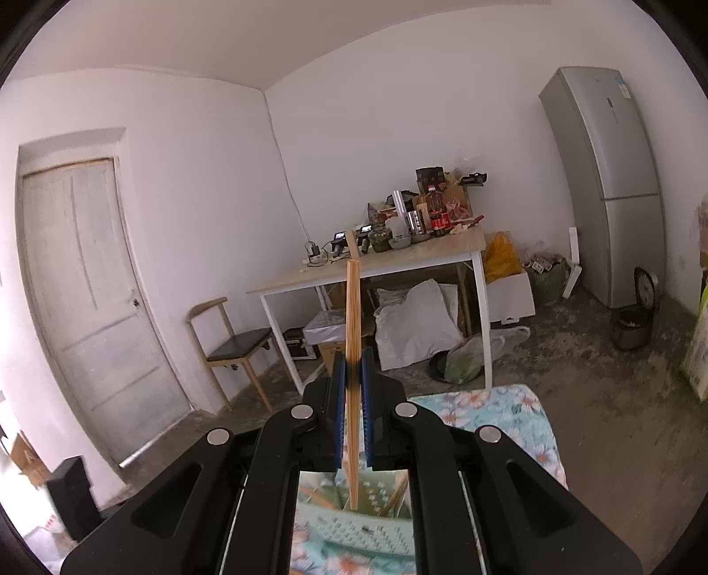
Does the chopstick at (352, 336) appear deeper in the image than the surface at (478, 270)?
Nope

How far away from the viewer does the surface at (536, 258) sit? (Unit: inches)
67.3 inches

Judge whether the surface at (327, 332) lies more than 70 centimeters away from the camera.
Yep

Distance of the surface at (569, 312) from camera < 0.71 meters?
Nope

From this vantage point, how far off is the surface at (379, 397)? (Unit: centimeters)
8.9 centimeters

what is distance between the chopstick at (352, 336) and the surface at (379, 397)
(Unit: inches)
1.4 inches

